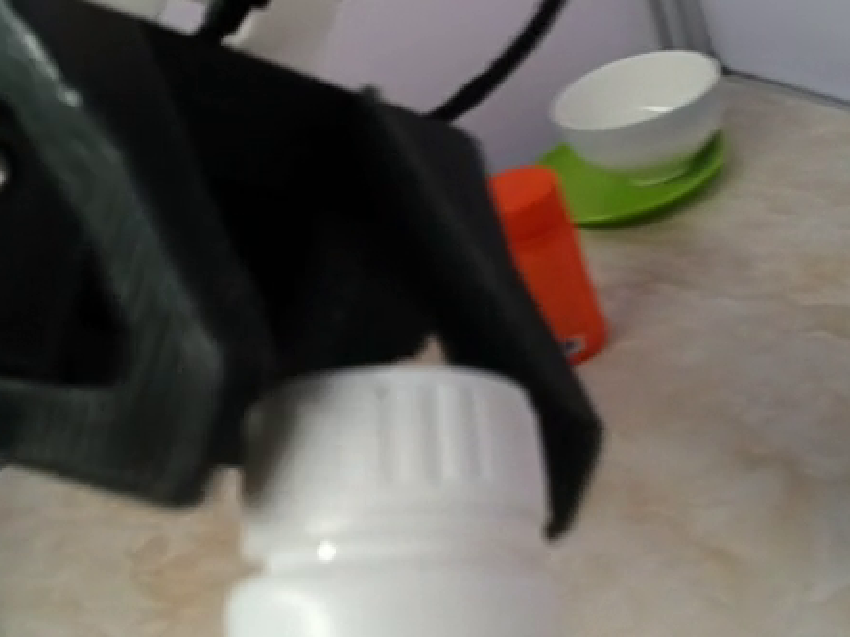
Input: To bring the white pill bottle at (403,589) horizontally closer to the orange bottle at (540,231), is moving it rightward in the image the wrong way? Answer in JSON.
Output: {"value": "no"}
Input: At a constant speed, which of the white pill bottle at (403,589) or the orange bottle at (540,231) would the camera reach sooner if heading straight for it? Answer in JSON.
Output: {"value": "the white pill bottle"}
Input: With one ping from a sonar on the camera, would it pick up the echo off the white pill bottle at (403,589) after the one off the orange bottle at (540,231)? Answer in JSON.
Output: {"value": "no"}
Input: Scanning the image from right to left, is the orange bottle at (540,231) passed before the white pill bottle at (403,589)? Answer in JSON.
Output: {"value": "yes"}
